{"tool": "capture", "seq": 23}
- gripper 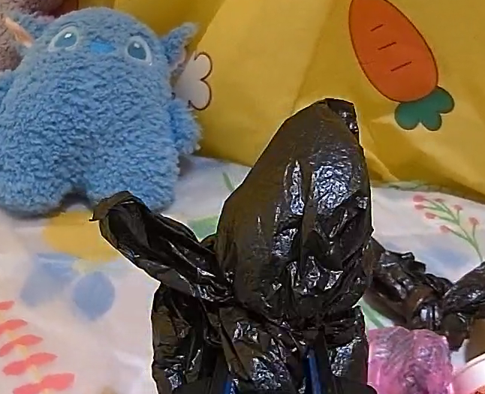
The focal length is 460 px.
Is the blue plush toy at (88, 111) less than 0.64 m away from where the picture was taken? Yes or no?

yes

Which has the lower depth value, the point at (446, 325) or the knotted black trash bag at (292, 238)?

the knotted black trash bag at (292, 238)

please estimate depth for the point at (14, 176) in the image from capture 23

about 0.318 m

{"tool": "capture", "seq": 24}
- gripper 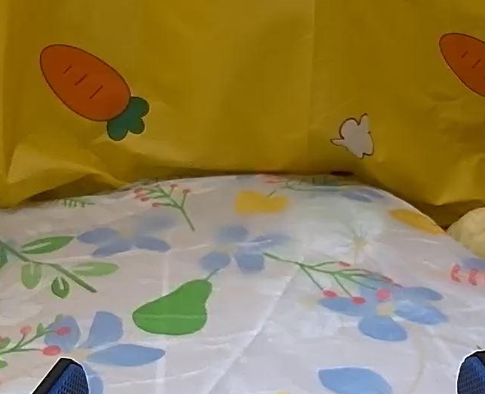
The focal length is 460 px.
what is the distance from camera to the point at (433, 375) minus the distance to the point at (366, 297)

about -0.097 m

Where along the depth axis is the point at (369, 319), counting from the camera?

about 0.338 m

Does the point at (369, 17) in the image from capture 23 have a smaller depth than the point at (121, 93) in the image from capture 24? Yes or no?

yes

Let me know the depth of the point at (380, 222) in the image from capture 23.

about 0.417 m

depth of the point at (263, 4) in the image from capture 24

about 0.478 m

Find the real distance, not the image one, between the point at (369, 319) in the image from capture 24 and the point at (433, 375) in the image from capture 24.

about 0.076 m

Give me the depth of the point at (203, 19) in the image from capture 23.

about 0.429 m

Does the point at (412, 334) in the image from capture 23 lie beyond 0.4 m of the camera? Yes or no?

no

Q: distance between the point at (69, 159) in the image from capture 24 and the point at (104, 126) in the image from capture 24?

about 0.064 m

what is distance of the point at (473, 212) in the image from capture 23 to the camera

about 0.446 m

